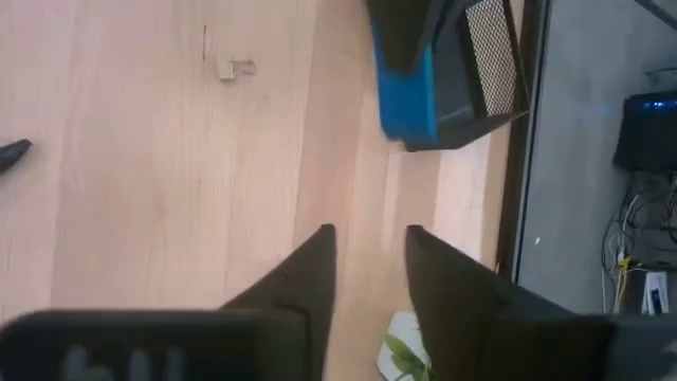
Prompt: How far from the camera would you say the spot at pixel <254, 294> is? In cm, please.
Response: 6 centimetres

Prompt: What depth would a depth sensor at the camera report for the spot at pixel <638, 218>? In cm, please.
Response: 255 centimetres

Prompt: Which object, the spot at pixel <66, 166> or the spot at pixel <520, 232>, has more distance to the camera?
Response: The spot at pixel <520, 232>

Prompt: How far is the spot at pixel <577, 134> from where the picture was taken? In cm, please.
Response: 209 centimetres

